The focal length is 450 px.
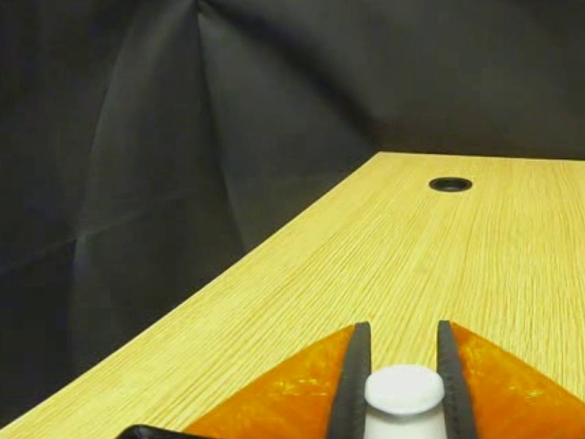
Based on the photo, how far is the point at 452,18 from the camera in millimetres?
514

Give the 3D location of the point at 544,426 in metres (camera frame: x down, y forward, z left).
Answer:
(0.059, 0.080, -0.054)

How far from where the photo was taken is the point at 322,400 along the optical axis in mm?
107

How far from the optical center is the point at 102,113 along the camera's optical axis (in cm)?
50.6

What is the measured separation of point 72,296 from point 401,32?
611mm

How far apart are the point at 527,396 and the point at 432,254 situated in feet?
0.939

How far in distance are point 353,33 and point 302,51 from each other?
86 millimetres

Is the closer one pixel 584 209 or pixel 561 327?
pixel 561 327

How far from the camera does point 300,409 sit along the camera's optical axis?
103 millimetres

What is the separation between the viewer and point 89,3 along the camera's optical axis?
0.437 m

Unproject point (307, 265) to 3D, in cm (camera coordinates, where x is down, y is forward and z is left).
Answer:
(4.4, 37.0, -1.2)

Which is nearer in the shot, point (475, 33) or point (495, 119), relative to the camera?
point (475, 33)

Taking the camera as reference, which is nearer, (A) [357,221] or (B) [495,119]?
(A) [357,221]

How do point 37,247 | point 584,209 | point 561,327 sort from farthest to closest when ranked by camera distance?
point 37,247, point 584,209, point 561,327

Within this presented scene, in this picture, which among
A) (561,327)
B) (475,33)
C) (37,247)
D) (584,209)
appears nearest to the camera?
(561,327)

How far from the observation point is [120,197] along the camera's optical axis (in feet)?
1.821

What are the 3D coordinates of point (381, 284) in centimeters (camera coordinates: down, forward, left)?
(5.8, 33.2, -6.7)

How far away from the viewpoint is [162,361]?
25.2 cm

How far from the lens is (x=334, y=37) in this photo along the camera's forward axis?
0.594m

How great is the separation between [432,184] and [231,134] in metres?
0.345

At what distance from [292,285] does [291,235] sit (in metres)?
0.106

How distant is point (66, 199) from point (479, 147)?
58.0 centimetres

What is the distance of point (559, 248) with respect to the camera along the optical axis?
342 mm
